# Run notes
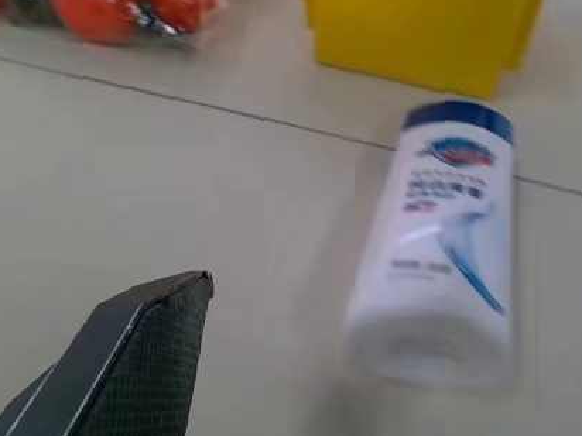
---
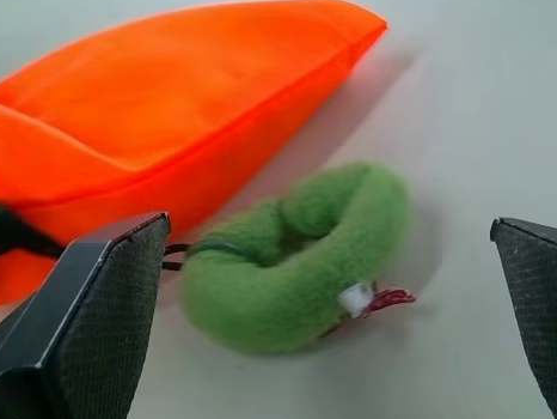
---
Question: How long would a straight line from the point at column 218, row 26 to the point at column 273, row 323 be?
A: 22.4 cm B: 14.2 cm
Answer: B

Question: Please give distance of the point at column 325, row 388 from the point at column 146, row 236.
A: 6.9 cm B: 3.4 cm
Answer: A

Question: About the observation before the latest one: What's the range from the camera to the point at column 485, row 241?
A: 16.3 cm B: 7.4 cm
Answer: A

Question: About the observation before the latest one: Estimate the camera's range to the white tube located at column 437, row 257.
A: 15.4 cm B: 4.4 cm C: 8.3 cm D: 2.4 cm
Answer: A

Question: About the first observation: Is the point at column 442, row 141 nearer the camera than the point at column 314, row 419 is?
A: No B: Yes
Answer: A

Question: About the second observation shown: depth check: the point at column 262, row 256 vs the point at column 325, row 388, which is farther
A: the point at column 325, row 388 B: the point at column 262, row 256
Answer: B

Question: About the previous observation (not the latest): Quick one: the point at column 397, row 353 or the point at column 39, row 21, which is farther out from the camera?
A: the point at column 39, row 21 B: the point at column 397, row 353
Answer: A

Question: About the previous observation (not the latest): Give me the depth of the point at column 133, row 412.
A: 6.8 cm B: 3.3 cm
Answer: A

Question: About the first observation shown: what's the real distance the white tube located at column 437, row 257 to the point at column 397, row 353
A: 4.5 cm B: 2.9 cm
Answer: B

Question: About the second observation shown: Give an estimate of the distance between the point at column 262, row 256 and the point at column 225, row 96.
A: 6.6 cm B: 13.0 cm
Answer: A

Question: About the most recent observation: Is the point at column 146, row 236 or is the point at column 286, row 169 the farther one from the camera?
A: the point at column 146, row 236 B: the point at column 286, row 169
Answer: B

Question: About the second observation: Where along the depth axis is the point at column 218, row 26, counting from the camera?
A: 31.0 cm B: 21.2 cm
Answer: B

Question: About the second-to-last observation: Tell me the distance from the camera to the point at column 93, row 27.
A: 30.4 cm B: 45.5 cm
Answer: A

